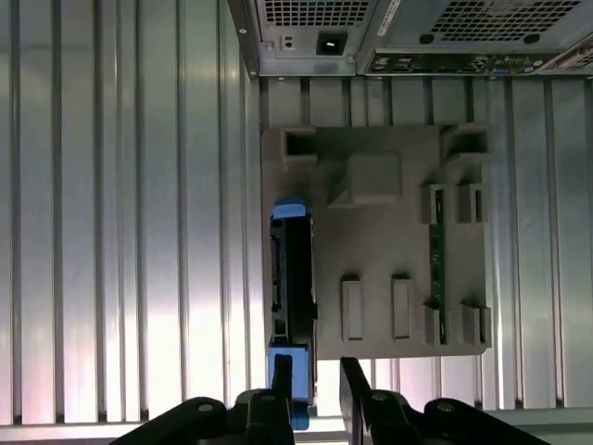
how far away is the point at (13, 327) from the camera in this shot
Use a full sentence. Looking through the camera, the point at (13, 327) is about 13.6 in away.
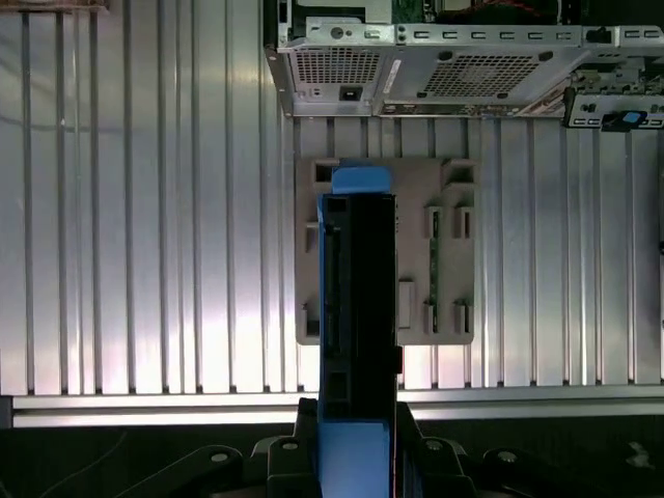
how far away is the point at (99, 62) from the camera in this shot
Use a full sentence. Looking through the camera, the point at (99, 62) is about 18.9 in away.
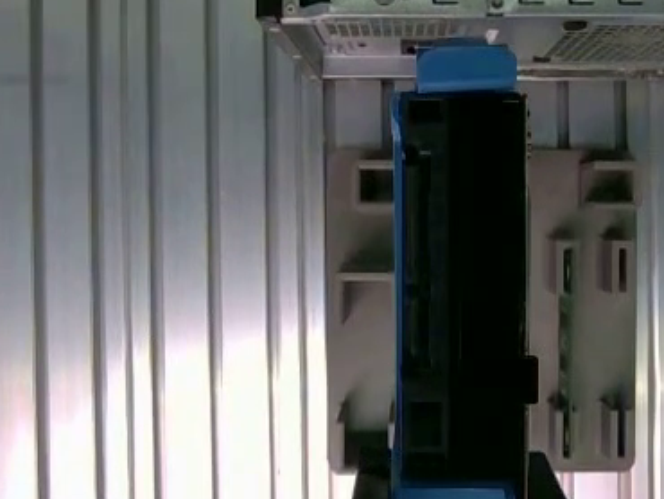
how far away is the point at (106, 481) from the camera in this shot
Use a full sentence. Looking through the camera, the point at (106, 481) is about 20.4 in away.
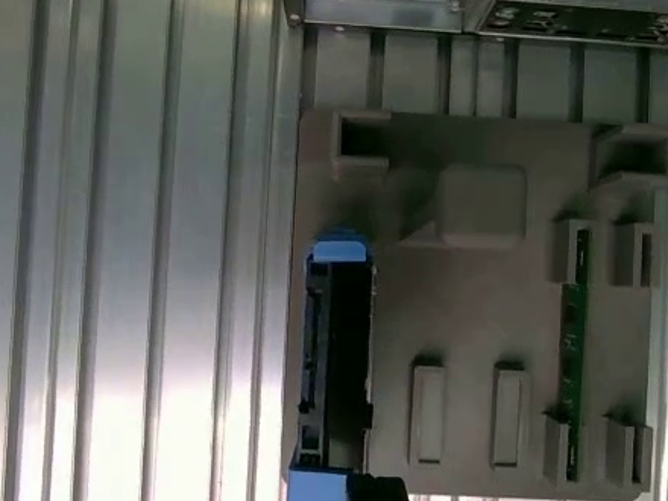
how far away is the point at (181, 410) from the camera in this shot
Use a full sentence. Looking through the camera, the point at (181, 410) is about 13.7 in away.
